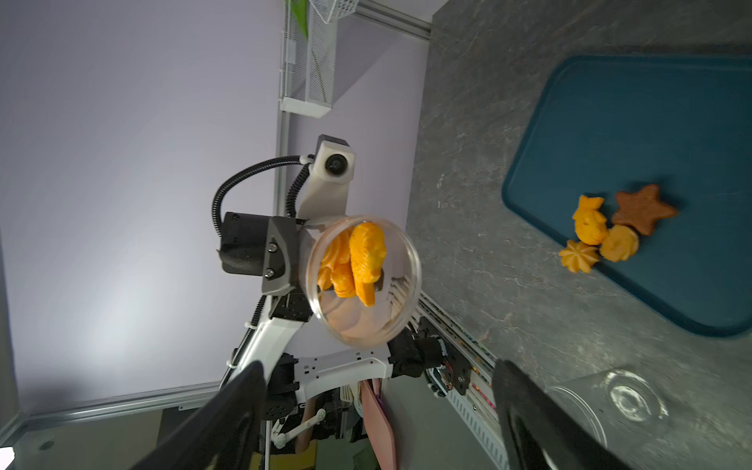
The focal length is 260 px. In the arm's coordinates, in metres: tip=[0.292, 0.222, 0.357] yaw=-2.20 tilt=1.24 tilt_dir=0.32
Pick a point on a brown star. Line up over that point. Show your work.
Brown star: at (640, 208)
Spot straight below the gripper: (747, 313)
Gap right in the image ≈ -0.056 m
Gap up in the image ≈ 0.096 m
Image right, in the arm's axes = (cos(yaw), sin(yaw)) = (cos(-2.20), sin(-2.20)) = (-0.589, -0.808)
Image up, in the arm's axes = (-sin(yaw), cos(yaw)) = (0.808, -0.589)
Move = gap right * image right + gap up * image up = -0.056 * (-0.589, -0.808) + 0.096 * (0.808, -0.589) = (0.111, -0.011) m
Target = tip + move = (0.292, 0.222) + (0.111, -0.011) = (0.403, 0.211) m
Distance to move = sqrt(0.111^2 + (-0.011)^2) = 0.112 m
Lined up to begin with (within 0.02 m)? 0.112 >= 0.02, so no
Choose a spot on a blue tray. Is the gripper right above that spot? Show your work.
Blue tray: at (635, 121)
Spot straight below the gripper: (747, 313)
Gap right in the image ≈ -0.057 m
Gap up in the image ≈ 0.191 m
Image right, in the arm's axes = (cos(yaw), sin(yaw)) = (cos(-2.20), sin(-2.20)) = (-0.589, -0.808)
Image up, in the arm's axes = (-sin(yaw), cos(yaw)) = (0.808, -0.589)
Move = gap right * image right + gap up * image up = -0.057 * (-0.589, -0.808) + 0.191 * (0.808, -0.589) = (0.188, -0.066) m
Target = tip + move = (0.292, 0.222) + (0.188, -0.066) = (0.480, 0.156) m
Distance to move = sqrt(0.188^2 + (-0.066)^2) = 0.199 m
Lined up (within 0.02 m)? 0.199 >= 0.02, so no
